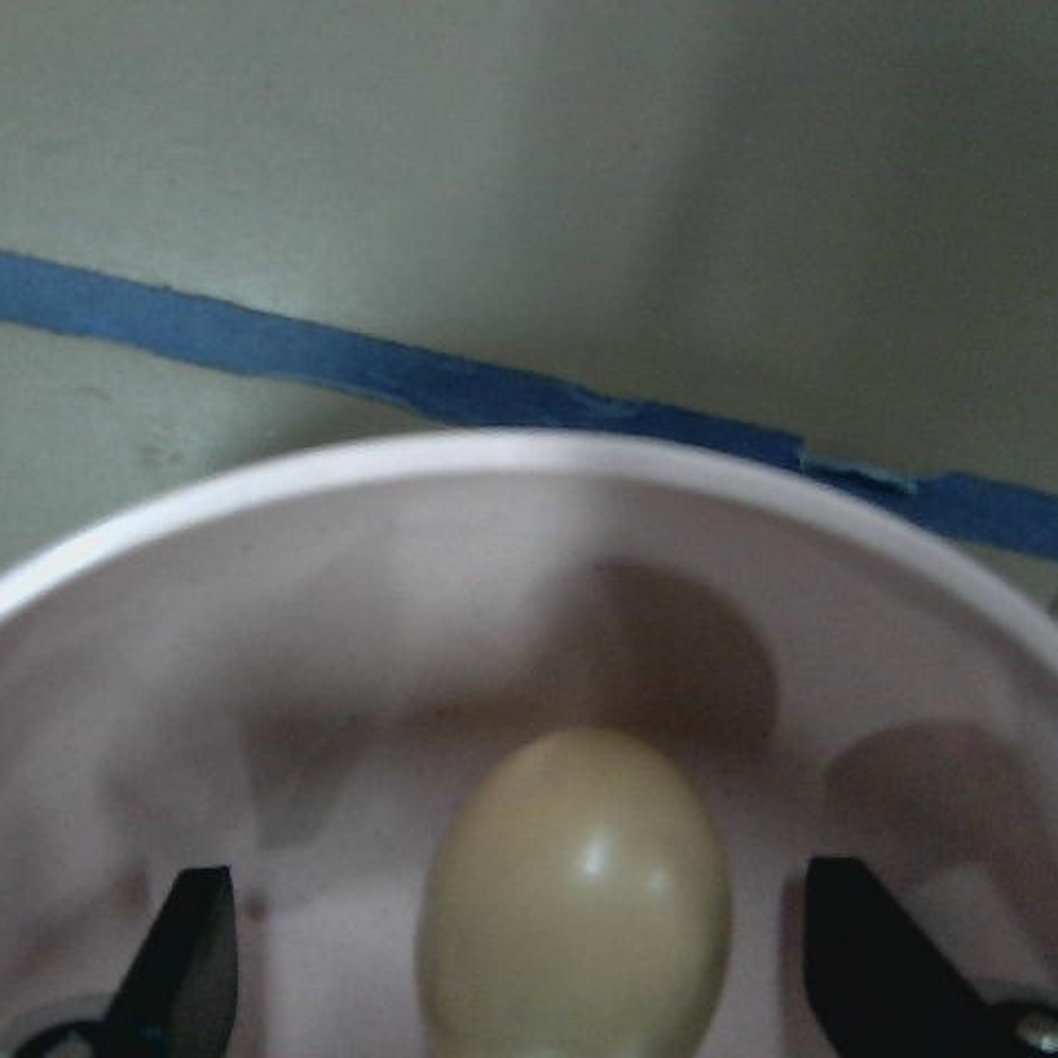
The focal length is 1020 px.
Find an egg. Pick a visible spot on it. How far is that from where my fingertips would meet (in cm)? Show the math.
Where the fingertips would meet: at (512, 899), depth ≈ 16.0 cm
Egg: at (576, 902), depth ≈ 13.1 cm
Forward = object depth − fingertip depth = 13.1 − 16.0 = -2.9 cm
Right of the fingertips ≈ 0.6 cm
Down from the fingertips ≈ -1.0 cm
Straight-line distance = √(forward² + right² + down²) = √((-2.9)² + 0.6² + (-1.0)²) = 3.1 cm
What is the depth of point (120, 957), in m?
0.161
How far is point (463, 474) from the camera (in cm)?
14.5
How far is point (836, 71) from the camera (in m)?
0.141
